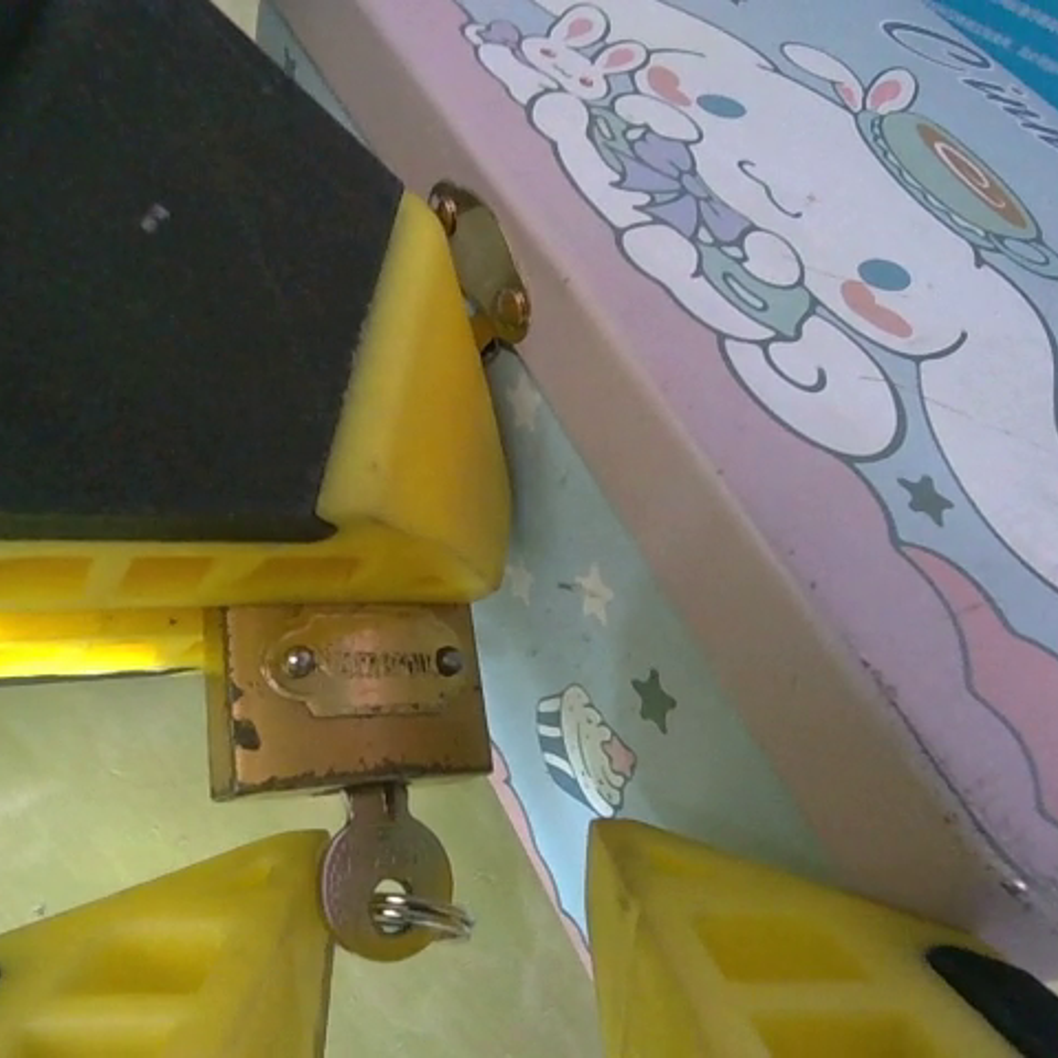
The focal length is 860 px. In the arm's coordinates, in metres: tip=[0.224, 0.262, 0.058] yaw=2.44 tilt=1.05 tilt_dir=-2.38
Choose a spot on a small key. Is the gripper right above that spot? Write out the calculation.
Small key: at (384, 871)
Going straight down, the gripper lands at: (461, 866)
Offset right in the picture: about -0.009 m
Offset up in the picture: about -0.003 m
Picture right, in the arm's axes = (cos(yaw), sin(yaw)) = (cos(2.44), sin(2.44)) = (-0.764, 0.645)
Picture up, in the arm's axes = (-sin(yaw), cos(yaw)) = (-0.645, -0.764)
Move = offset right * picture right + offset up * picture up = -0.009 * (-0.764, 0.645) + (-0.003) * (-0.645, -0.764) = (0.009, -0.004) m
New position = tip + move = (0.224, 0.262) + (0.009, -0.004) = (0.233, 0.258) m
Length of the move = sqrt(0.009^2 + (-0.004)^2) = 0.010 m
Lined up (within 0.02 m)? 0.010 < 0.02, so yes
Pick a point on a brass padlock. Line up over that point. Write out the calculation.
Brass padlock: at (353, 695)
Going straight down, the gripper lands at: (461, 866)
Offset right in the picture: about -0.014 m
Offset up in the picture: about 0.010 m
Picture right, in the arm's axes = (cos(yaw), sin(yaw)) = (cos(2.44), sin(2.44)) = (-0.764, 0.645)
Picture up, in the arm's axes = (-sin(yaw), cos(yaw)) = (-0.645, -0.764)
Move = offset right * picture right + offset up * picture up = -0.014 * (-0.764, 0.645) + 0.010 * (-0.645, -0.764) = (0.004, -0.017) m
New position = tip + move = (0.224, 0.262) + (0.004, -0.017) = (0.228, 0.245) m
Length of the move = sqrt(0.004^2 + (-0.017)^2) = 0.017 m
Lined up before the move (within 0.02 m)? 0.017 < 0.02, so yes
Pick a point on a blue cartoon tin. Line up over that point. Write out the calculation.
Blue cartoon tin: at (792, 265)
Going straight down, the gripper lands at: (461, 866)
Offset right in the picture: about 0.032 m
Offset up in the picture: about 0.057 m
Picture right, in the arm's axes = (cos(yaw), sin(yaw)) = (cos(2.44), sin(2.44)) = (-0.764, 0.645)
Picture up, in the arm's axes = (-sin(yaw), cos(yaw)) = (-0.645, -0.764)
Move = offset right * picture right + offset up * picture up = 0.032 * (-0.764, 0.645) + 0.057 * (-0.645, -0.764) = (-0.061, -0.023) m
New position = tip + move = (0.224, 0.262) + (-0.061, -0.023) = (0.163, 0.239) m
Length of the move = sqrt((-0.061)^2 + (-0.023)^2) = 0.065 m
Lined up before the move (within 0.02 m)? 0.065 >= 0.02, so no
